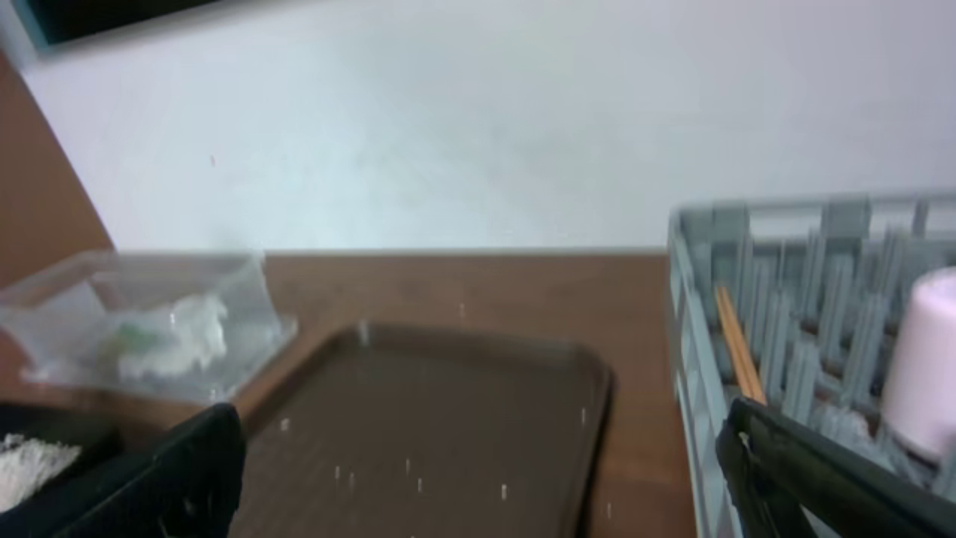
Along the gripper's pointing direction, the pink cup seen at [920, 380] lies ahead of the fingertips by 0.13m.
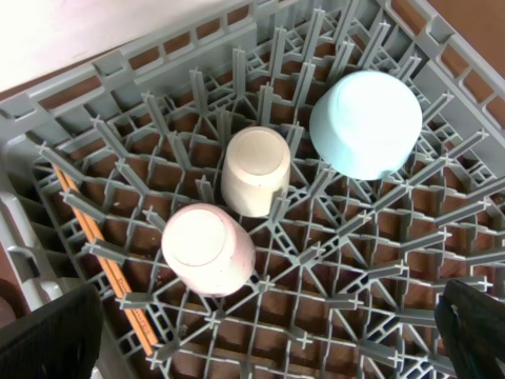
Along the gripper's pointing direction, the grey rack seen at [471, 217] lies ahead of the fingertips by 0.27m.
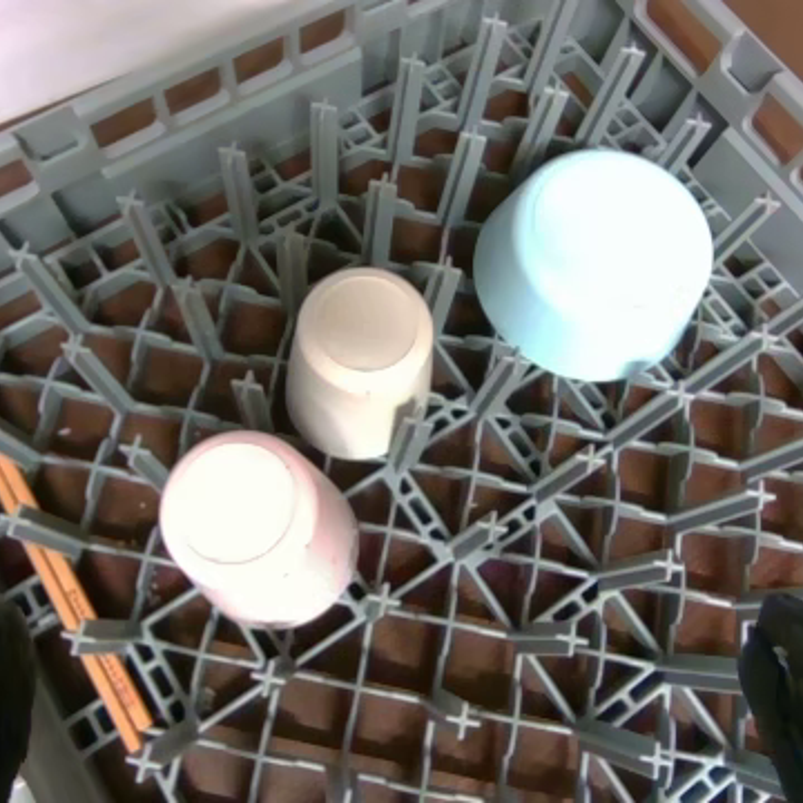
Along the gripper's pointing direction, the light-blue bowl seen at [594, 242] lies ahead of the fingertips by 0.27m.
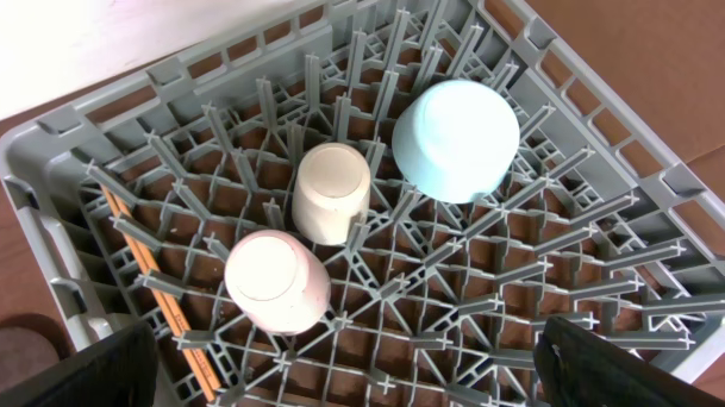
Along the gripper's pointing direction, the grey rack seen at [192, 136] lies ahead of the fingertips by 0.34m.
